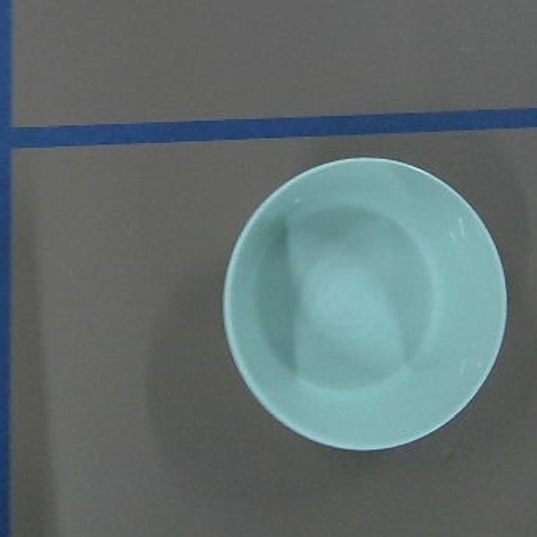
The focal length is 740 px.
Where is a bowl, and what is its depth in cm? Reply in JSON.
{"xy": [367, 293], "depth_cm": 34.7}
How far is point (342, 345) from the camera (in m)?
0.34
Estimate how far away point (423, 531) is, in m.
0.34
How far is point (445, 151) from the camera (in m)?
0.36
